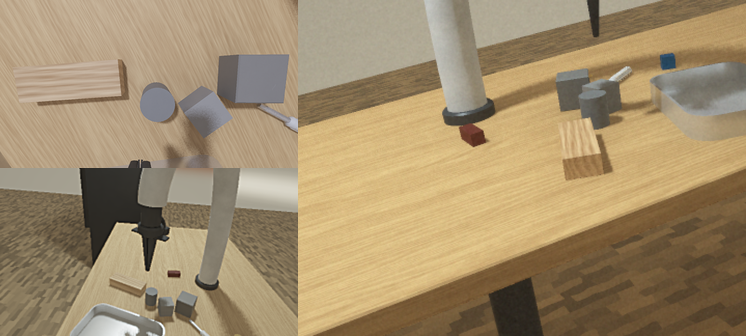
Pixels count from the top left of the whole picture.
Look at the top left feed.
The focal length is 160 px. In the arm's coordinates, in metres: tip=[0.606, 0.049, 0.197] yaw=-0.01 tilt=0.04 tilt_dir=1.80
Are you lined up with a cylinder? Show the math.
Cylinder: pixel (157, 103)
Going straight down, the gripper lands at: (146, 107)
Gap right in the picture ≈ 0.013 m
Gap up in the picture ≈ 0.019 m
Picture right, in the arm's axes = (cos(yaw), sin(yaw)) = (cos(-0.01), sin(-0.01)) = (1.000, -0.010)
Picture up, in the arm's axes = (-sin(yaw), cos(yaw)) = (0.010, 1.000)
Move = gap right × picture right + gap up × picture up = 0.013 × (1.000, -0.010) + 0.019 × (0.010, 1.000) = (0.013, 0.019) m
New position = tip + move = (0.606, 0.049) + (0.013, 0.019) = (0.619, 0.068) m
Length of the move = √(0.013² + 0.019²) = 0.023 m
Lined up (within 0.02 m)? 0.023 ≥ 0.02, so no
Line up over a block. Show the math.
Block: pixel (204, 111)
Going straight down, the gripper lands at: (146, 107)
Gap right in the picture ≈ 0.067 m
Gap up in the picture ≈ 0.011 m, after correcting for the viewing angle (in raw pixels, the point is below the landing spot)
Picture right, in the arm's axes = (cos(yaw), sin(yaw)) = (cos(-0.01), sin(-0.01)) = (1.000, -0.010)
Picture up, in the arm's axes = (-sin(yaw), cos(yaw)) = (0.010, 1.000)
Move = gap right × picture right + gap up × picture up = 0.067 × (1.000, -0.010) + 0.011 × (0.010, 1.000) = (0.067, 0.010) m
New position = tip + move = (0.606, 0.049) + (0.067, 0.010) = (0.673, 0.059) m
Length of the move = √(0.067² + 0.010²) = 0.068 m
Lined up to begin with (within 0.02 m)? 0.068 ≥ 0.02, so no
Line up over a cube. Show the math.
Cube: pixel (253, 78)
Going straight down, the gripper lands at: (146, 107)
Gap right in the picture ≈ 0.112 m
Gap up in the picture ≈ 0.049 m
Picture right, in the arm's axes = (cos(yaw), sin(yaw)) = (cos(-0.01), sin(-0.01)) = (1.000, -0.010)
Picture up, in the arm's axes = (-sin(yaw), cos(yaw)) = (0.010, 1.000)
Move = gap right × picture right + gap up × picture up = 0.112 × (1.000, -0.010) + 0.049 × (0.010, 1.000) = (0.112, 0.048) m
New position = tip + move = (0.606, 0.049) + (0.112, 0.048) = (0.718, 0.097) m
Length of the move = √(0.112² + 0.048²) = 0.122 m
Lined up to begin with (within 0.02 m)? 0.122 ≥ 0.02, so no
